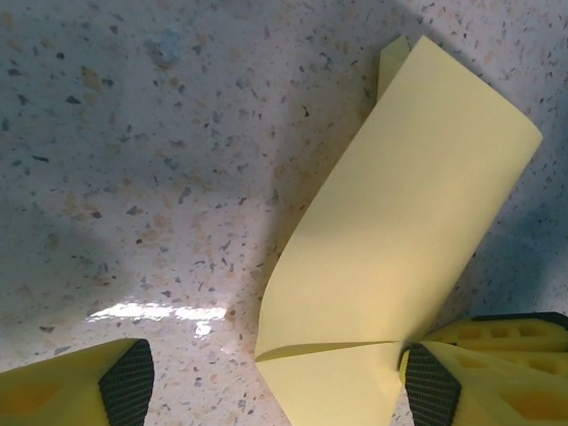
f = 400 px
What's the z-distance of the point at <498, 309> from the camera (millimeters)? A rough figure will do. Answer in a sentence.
The depth is 204 mm.

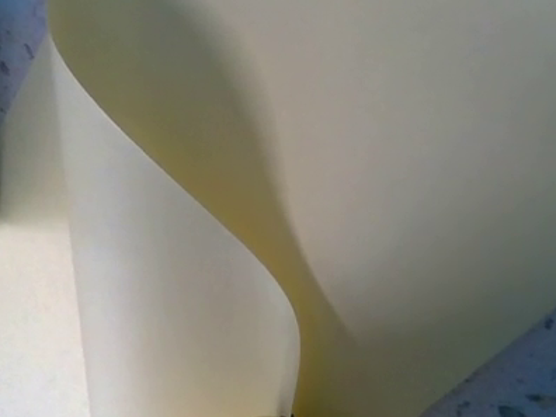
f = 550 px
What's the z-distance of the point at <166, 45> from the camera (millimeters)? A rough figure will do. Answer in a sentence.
The depth is 95 mm.

